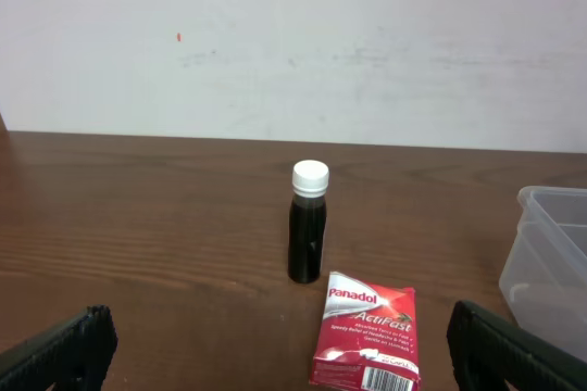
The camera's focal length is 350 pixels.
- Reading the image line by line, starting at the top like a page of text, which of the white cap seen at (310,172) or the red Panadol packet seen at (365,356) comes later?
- the red Panadol packet
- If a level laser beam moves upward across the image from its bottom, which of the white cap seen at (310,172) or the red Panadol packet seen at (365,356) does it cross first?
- the red Panadol packet
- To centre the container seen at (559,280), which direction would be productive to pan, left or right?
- right
